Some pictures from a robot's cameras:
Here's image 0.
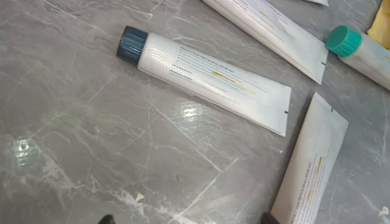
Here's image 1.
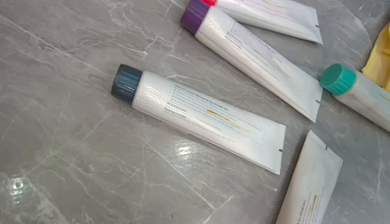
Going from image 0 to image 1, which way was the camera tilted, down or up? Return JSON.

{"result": "up"}

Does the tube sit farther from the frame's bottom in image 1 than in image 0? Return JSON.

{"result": "no"}

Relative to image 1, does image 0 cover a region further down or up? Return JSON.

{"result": "down"}

